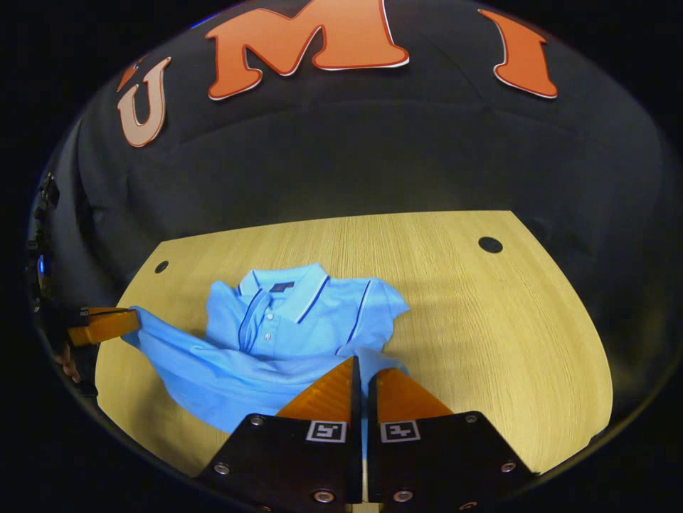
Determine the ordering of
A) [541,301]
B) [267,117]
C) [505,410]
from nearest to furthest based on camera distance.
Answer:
1. [505,410]
2. [541,301]
3. [267,117]

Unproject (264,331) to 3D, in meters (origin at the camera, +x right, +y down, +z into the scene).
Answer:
(-0.116, 0.124, 0.307)

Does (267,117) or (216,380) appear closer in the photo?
(216,380)

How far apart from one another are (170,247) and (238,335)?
0.525 meters

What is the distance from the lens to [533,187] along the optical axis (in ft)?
1.136

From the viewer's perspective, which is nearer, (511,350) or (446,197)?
(511,350)

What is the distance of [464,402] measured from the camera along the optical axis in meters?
0.178

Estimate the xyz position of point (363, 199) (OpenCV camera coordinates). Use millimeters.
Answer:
(46, -138, 468)

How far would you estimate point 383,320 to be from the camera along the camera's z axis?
0.282 metres

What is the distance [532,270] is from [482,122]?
0.314m

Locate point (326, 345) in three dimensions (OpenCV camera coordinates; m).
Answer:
(-0.021, 0.132, 0.276)

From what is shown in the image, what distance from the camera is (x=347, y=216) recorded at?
1.689 ft

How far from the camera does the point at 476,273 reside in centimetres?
32.8

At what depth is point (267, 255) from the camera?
1.507 ft

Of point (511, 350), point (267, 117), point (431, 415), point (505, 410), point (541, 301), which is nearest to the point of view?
point (431, 415)

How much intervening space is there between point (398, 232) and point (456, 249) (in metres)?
0.124

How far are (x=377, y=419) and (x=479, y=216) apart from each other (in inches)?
20.31

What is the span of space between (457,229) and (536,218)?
24.9 cm

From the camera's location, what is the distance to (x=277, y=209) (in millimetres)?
507

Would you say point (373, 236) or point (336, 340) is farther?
point (373, 236)

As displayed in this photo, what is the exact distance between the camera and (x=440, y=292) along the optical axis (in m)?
0.315

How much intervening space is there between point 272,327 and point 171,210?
522 millimetres

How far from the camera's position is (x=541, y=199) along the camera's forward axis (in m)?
0.361
